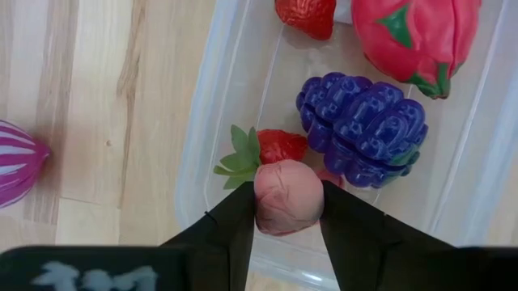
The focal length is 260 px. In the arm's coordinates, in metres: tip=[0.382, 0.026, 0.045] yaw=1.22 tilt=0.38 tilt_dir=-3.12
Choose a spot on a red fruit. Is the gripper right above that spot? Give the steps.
Red fruit: at (283, 145)
Spot straight below the gripper: (284, 190)
Gap right in the picture ≈ -0.002 m
Gap up in the picture ≈ 0.020 m
Picture right, in the arm's axes = (cos(yaw), sin(yaw)) = (cos(1.22), sin(1.22)) = (0.344, 0.939)
Picture up, in the arm's axes = (-sin(yaw), cos(yaw)) = (-0.939, 0.344)
Move = gap right * picture right + gap up * picture up = -0.002 * (0.344, 0.939) + 0.020 * (-0.939, 0.344) = (-0.019, 0.005) m
Goal = tip + move = (0.382, 0.026) + (-0.019, 0.005) = (0.363, 0.031) m
Distance to move = sqrt((-0.019)^2 + 0.005^2) = 0.01965 m
Lined up (within 0.02 m)? 0.01965 < 0.02, so yes
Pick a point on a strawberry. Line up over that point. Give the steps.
Strawberry: at (306, 14)
Spot straight below the gripper: (284, 190)
Gap right in the picture ≈ 0.009 m
Gap up in the picture ≈ 0.084 m
Picture right, in the arm's axes = (cos(yaw), sin(yaw)) = (cos(1.22), sin(1.22)) = (0.344, 0.939)
Picture up, in the arm's axes = (-sin(yaw), cos(yaw)) = (-0.939, 0.344)
Move = gap right * picture right + gap up * picture up = 0.009 * (0.344, 0.939) + 0.084 * (-0.939, 0.344) = (-0.076, 0.037) m
Goal = tip + move = (0.382, 0.026) + (-0.076, 0.037) = (0.306, 0.063) m
Distance to move = sqrt((-0.076)^2 + 0.037^2) = 0.085 m
Already lined up (within 0.02 m)? 0.085 >= 0.02, so no
